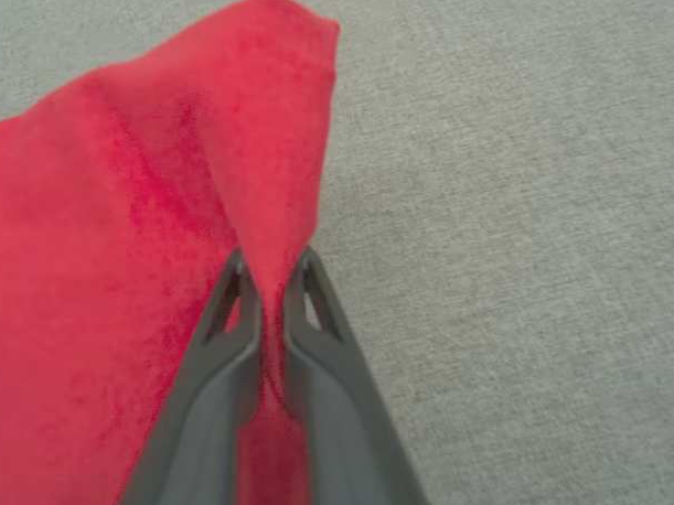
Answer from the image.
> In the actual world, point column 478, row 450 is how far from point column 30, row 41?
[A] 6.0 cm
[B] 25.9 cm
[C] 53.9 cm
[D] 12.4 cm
B
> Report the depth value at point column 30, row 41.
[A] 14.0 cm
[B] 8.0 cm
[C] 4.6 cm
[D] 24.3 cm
D
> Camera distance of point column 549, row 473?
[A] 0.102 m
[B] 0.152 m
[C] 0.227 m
B
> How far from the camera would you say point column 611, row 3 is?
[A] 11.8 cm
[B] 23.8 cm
B
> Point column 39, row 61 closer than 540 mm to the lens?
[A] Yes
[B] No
A
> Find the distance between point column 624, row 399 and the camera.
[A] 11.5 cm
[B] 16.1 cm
B
